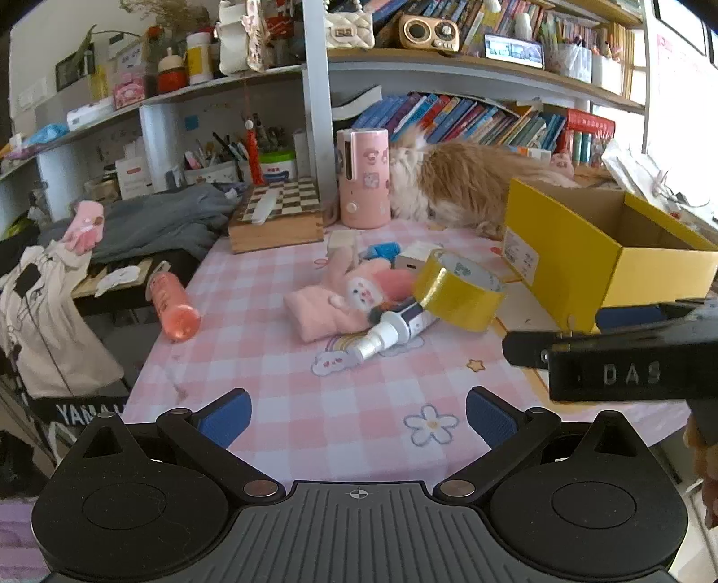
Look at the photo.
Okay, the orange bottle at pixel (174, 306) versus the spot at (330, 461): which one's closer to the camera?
The spot at (330, 461).

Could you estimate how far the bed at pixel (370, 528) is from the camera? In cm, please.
Can't see any bed.

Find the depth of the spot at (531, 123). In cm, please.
Approximately 68.2 cm.

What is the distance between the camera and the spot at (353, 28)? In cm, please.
Approximately 48.3 cm.

